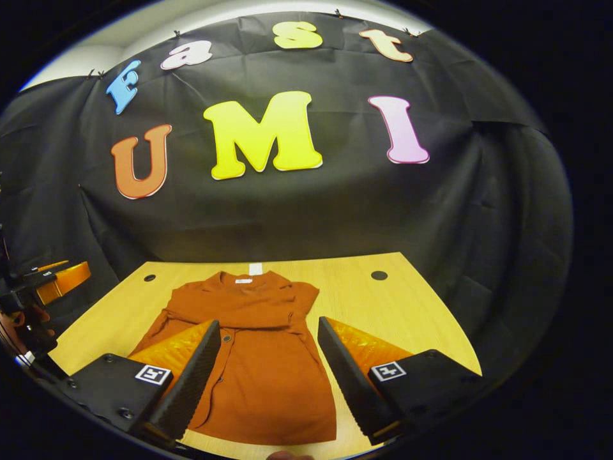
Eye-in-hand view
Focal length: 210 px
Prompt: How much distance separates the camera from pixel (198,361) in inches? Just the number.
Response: 3.0

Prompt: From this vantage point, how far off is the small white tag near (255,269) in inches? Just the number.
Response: 27.3

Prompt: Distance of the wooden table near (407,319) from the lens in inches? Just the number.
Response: 16.3

